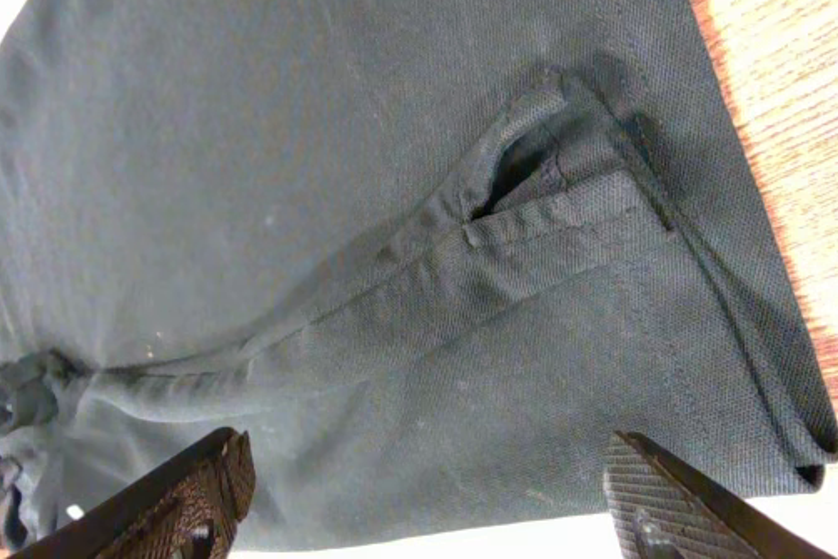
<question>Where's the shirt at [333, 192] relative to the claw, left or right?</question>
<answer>I'd say left.</answer>
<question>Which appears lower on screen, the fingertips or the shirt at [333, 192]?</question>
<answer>The fingertips are lower in the 2D image.</answer>
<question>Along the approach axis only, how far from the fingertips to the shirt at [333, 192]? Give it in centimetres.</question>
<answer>12.0 cm from the fingertips.</answer>
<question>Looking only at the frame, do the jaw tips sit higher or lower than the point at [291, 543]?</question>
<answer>The jaw tips are higher in the frame.</answer>
